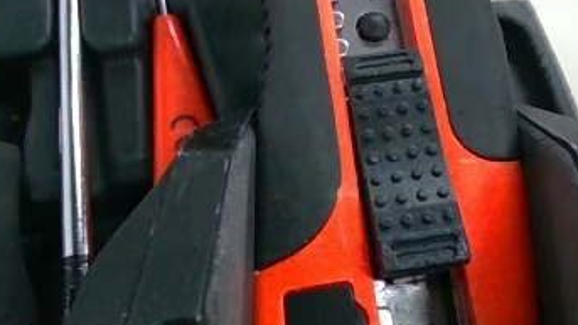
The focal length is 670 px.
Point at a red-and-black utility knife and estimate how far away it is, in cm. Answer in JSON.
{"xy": [398, 314], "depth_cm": 8.7}
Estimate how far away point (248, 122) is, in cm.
9.7
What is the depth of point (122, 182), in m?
0.127
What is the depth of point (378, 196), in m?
0.089
